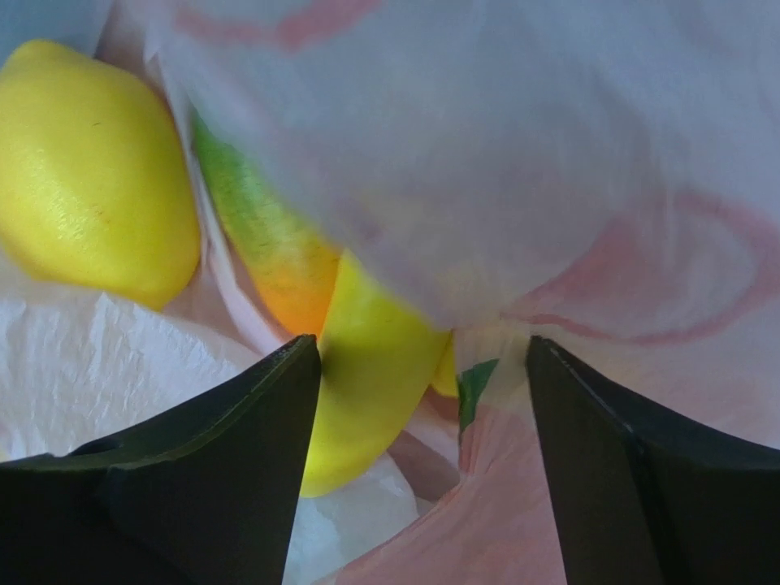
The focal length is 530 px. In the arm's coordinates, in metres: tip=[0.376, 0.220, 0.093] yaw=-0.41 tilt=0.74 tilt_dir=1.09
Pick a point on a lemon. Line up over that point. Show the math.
Lemon: at (74, 163)
Going straight down, the gripper lands at: (424, 350)
Error right in the image ≈ -0.102 m
Error up in the image ≈ 0.055 m
Image right, in the arm's axes = (cos(yaw), sin(yaw)) = (cos(-0.41), sin(-0.41)) = (0.917, -0.399)
Image up, in the arm's axes = (-sin(yaw), cos(yaw)) = (0.399, 0.917)
Move = error right * image right + error up * image up = -0.102 * (0.917, -0.399) + 0.055 * (0.399, 0.917) = (-0.072, 0.091) m
Target = tip + move = (0.376, 0.220) + (-0.072, 0.091) = (0.304, 0.311) m
Distance to move = sqrt((-0.072)^2 + 0.091^2) = 0.116 m
Lined up to begin with (within 0.02 m)? 0.116 >= 0.02, so no
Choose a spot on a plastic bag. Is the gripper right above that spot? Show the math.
Plastic bag: at (613, 173)
Going straight down, the gripper lands at: (424, 350)
Error right in the image ≈ 0.068 m
Error up in the image ≈ 0.052 m
Image right, in the arm's axes = (cos(yaw), sin(yaw)) = (cos(-0.41), sin(-0.41)) = (0.917, -0.399)
Image up, in the arm's axes = (-sin(yaw), cos(yaw)) = (0.399, 0.917)
Move = error right * image right + error up * image up = 0.068 * (0.917, -0.399) + 0.052 * (0.399, 0.917) = (0.083, 0.021) m
Target = tip + move = (0.376, 0.220) + (0.083, 0.021) = (0.459, 0.241) m
Distance to move = sqrt(0.083^2 + 0.021^2) = 0.086 m
Lined up (within 0.02 m)? 0.086 >= 0.02, so no
